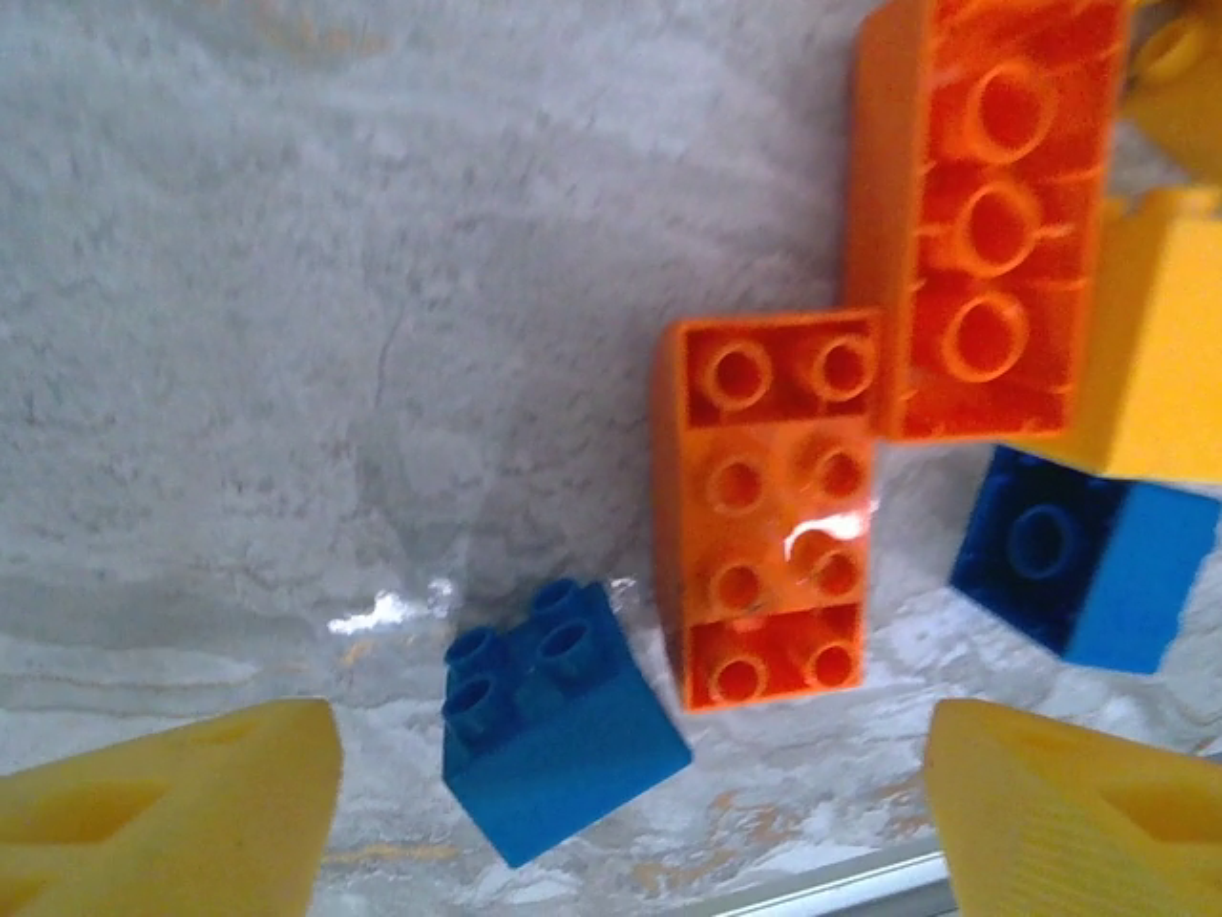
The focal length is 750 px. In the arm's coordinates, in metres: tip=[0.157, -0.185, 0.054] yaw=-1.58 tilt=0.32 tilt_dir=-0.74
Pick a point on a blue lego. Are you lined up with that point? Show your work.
Blue lego: pixel (558, 730)
Going straight down, the gripper lands at: (607, 681)
Offset right in the image: about -0.007 m
Offset up in the image: about -0.007 m
Image right, in the arm's axes = (cos(yaw), sin(yaw)) = (cos(-1.58), sin(-1.58)) = (-0.009, -1.000)
Image up, in the arm's axes = (-sin(yaw), cos(yaw)) = (1.000, -0.009)
Move = offset right * image right + offset up * image up = -0.007 * (-0.009, -1.000) + (-0.007) * (1.000, -0.009) = (-0.007, 0.007) m
Goal = tip + move = (0.157, -0.185) + (-0.007, 0.007) = (0.150, -0.178) m
Length of the move = sqrt((-0.007)^2 + 0.007^2) = 0.010 m
Lined up (within 0.02 m)? 0.010 < 0.02, so yes
